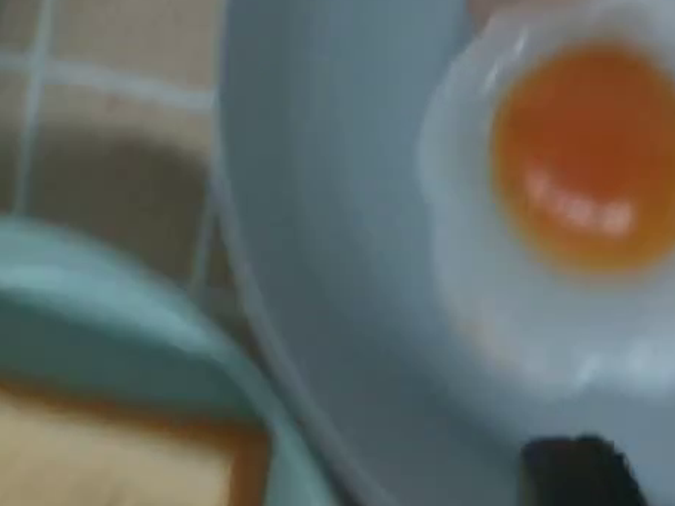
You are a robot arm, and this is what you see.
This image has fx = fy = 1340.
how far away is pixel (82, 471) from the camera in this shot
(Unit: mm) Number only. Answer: 271
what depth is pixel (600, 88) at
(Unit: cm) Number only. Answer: 22.8
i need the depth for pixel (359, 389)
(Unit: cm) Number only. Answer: 25.5
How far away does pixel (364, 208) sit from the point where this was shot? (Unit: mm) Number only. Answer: 261
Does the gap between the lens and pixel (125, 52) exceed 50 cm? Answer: no
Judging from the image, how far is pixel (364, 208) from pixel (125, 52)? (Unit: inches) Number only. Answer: 2.6
